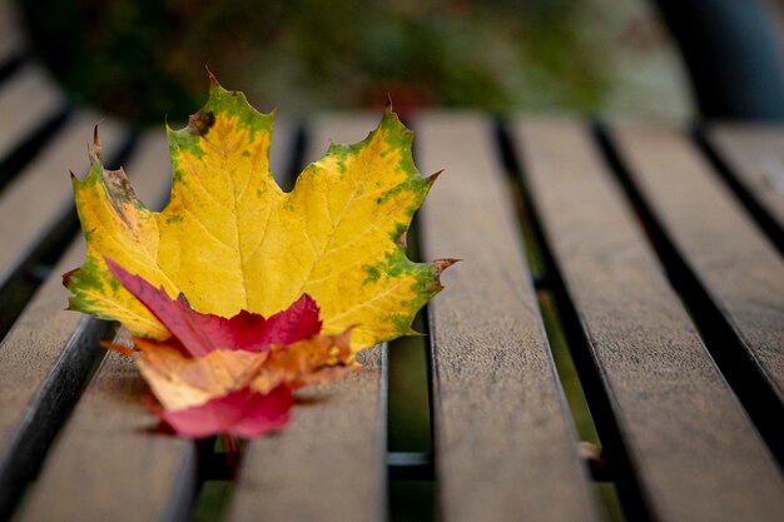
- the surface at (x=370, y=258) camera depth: 53 cm
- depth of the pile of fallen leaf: 54 cm
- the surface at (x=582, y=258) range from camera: 66 cm
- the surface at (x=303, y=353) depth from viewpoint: 50 cm
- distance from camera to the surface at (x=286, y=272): 53 cm
